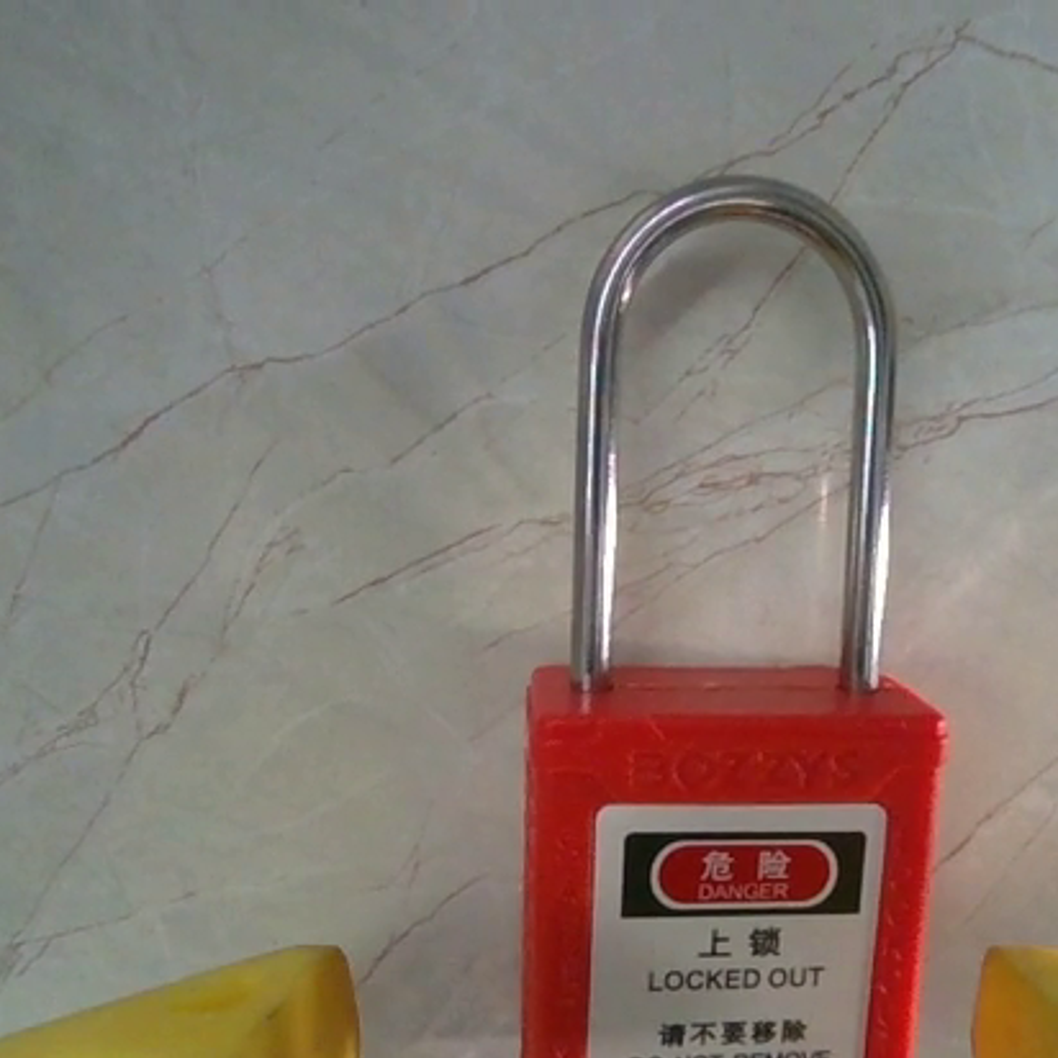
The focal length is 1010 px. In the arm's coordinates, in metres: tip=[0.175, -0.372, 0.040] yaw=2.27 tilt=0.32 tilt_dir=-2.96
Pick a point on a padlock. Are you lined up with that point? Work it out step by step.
Padlock: at (733, 820)
Where the gripper would land: (664, 993)
Gap right in the picture ≈ 0.006 m
Gap up in the picture ≈ 0.017 m
Picture right, in the arm's axes = (cos(yaw), sin(yaw)) = (cos(2.27), sin(2.27)) = (-0.644, 0.765)
Picture up, in the arm's axes = (-sin(yaw), cos(yaw)) = (-0.765, -0.644)
Move = gap right * picture right + gap up * picture up = 0.006 * (-0.644, 0.765) + 0.017 * (-0.765, -0.644) = (-0.017, -0.006) m
Goal = tip + move = (0.175, -0.372) + (-0.017, -0.006) = (0.158, -0.378) m
Distance to move = sqrt((-0.017)^2 + (-0.006)^2) = 0.018 m
Lined up (within 0.02 m)? 0.018 < 0.02, so yes
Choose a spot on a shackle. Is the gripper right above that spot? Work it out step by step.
Shackle: at (720, 199)
Where the gripper would land: (664, 993)
Gap right in the picture ≈ 0.009 m
Gap up in the picture ≈ 0.074 m
Picture right, in the arm's axes = (cos(yaw), sin(yaw)) = (cos(2.27), sin(2.27)) = (-0.644, 0.765)
Picture up, in the arm's axes = (-sin(yaw), cos(yaw)) = (-0.765, -0.644)
Move = gap right * picture right + gap up * picture up = 0.009 * (-0.644, 0.765) + 0.074 * (-0.765, -0.644) = (-0.062, -0.041) m
Goal = tip + move = (0.175, -0.372) + (-0.062, -0.041) = (0.113, -0.413) m
Distance to move = sqrt((-0.062)^2 + (-0.041)^2) = 0.074 m
Lined up (within 0.02 m)? 0.074 >= 0.02, so no
